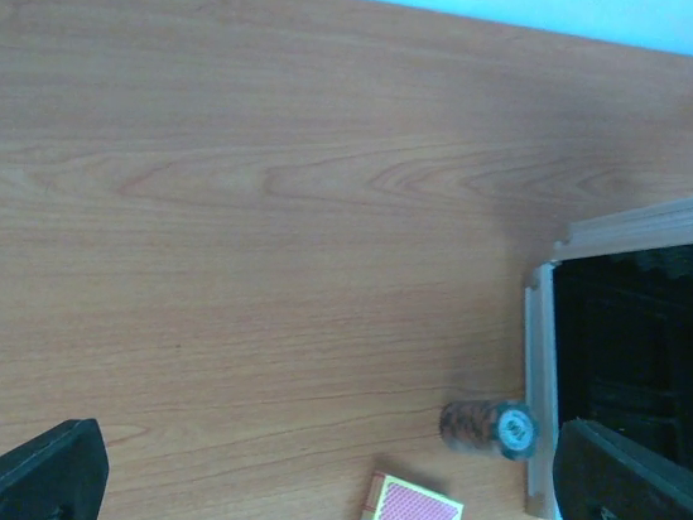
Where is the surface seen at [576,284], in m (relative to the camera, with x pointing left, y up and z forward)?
(-0.201, -0.022, 0.439)

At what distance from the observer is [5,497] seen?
0.209ft

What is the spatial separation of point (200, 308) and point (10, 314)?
0.117m

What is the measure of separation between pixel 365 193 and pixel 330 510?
0.247m

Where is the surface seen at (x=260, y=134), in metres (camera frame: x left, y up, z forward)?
(0.070, 0.102, 0.403)

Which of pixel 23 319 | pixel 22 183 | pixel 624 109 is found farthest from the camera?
pixel 624 109

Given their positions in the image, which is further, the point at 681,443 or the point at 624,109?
the point at 624,109

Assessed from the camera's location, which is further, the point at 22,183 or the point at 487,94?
the point at 487,94

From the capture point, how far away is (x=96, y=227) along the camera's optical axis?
0.333 m

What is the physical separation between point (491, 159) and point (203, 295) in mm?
307

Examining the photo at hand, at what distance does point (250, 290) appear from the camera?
361 mm

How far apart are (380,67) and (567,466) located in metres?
0.439

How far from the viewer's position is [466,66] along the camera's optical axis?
20.25 inches

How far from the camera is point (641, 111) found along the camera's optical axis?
0.602m

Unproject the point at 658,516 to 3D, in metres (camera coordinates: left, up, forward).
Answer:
(-0.043, -0.035, 0.068)

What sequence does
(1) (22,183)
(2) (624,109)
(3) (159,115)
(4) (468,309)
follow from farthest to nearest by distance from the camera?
(2) (624,109), (4) (468,309), (3) (159,115), (1) (22,183)

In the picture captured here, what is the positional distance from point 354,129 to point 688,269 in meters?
0.307

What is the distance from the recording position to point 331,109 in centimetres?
43.7

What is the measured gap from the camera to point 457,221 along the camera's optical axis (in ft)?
1.480

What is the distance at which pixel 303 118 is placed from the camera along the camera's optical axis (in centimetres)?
42.3

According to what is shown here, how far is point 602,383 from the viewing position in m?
0.431

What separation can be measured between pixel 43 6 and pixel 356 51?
26.0 centimetres

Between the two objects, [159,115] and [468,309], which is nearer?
[159,115]
